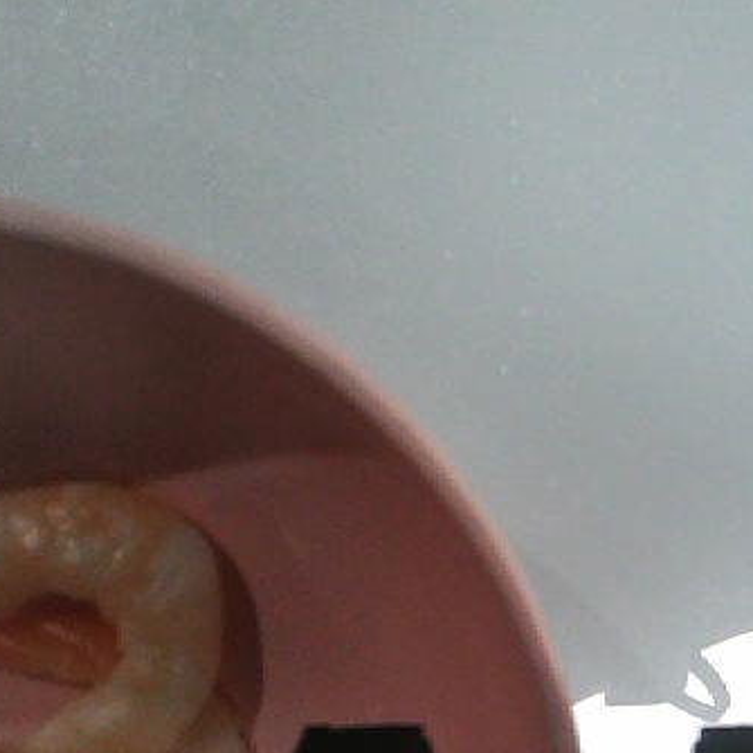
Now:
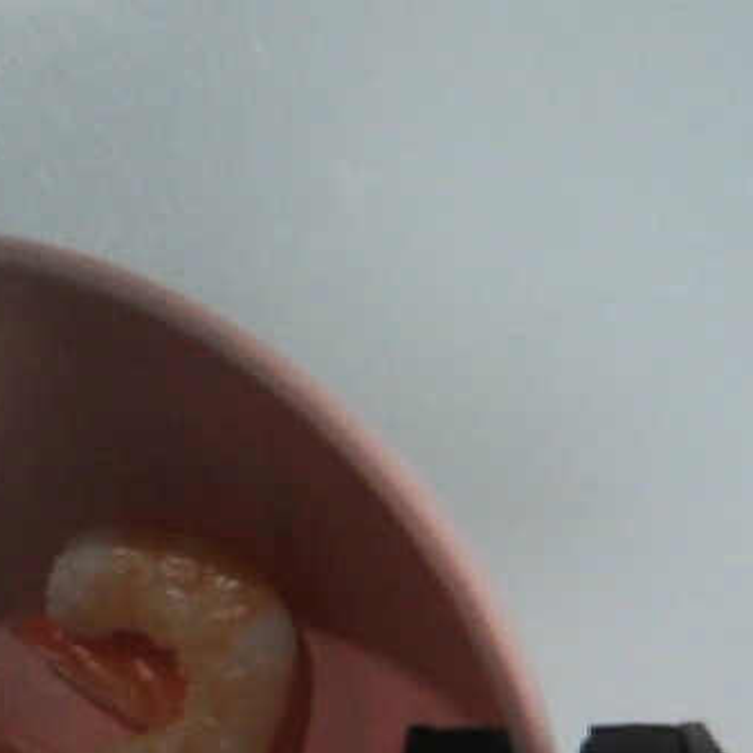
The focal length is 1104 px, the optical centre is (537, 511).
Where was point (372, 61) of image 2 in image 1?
out of view
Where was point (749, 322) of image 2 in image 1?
out of view
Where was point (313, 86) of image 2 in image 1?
out of view
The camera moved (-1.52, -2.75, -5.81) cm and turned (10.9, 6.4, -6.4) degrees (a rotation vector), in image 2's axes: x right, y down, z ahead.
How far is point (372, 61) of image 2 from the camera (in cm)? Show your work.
Match in image 1: out of view, so can't triangulate
Estimated depth ≈ 23.0 cm
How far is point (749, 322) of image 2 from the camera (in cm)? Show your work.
Match in image 1: out of view, so can't triangulate
Estimated depth ≈ 24.3 cm
